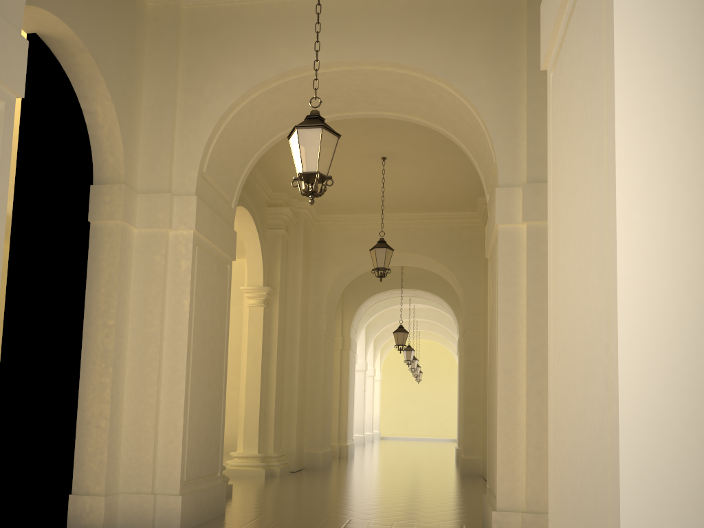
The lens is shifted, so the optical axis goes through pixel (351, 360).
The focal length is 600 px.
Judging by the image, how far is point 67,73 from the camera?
258 inches

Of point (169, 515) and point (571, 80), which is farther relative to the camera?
point (169, 515)

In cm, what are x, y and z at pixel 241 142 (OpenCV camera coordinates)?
(-149, -293, 810)

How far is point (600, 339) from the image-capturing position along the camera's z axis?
7.86 feet

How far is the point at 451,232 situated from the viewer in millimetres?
15431

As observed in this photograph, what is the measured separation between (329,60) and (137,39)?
234cm

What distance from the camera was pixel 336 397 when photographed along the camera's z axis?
19908 millimetres

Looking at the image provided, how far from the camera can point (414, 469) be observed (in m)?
16.0

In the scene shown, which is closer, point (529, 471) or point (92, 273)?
point (529, 471)

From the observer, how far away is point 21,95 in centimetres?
423

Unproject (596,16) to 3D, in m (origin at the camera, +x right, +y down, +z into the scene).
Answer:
(1.03, -1.45, 2.53)

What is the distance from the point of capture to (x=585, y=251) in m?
2.67

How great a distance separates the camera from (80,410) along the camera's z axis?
22.4 ft

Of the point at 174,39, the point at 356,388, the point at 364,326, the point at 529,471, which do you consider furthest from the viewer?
the point at 356,388

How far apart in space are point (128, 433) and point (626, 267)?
618 centimetres

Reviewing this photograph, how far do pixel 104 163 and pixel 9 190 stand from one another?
980 cm

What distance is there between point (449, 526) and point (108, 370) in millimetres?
4601

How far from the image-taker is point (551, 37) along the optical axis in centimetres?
342

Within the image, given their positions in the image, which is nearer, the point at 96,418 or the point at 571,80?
the point at 571,80

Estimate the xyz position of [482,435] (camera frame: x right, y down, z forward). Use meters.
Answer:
(3.21, 1.86, 14.84)

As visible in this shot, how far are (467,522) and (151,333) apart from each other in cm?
477

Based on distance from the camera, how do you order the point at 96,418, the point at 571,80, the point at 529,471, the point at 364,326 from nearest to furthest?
the point at 571,80 < the point at 529,471 < the point at 96,418 < the point at 364,326

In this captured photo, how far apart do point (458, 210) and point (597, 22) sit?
12955 mm
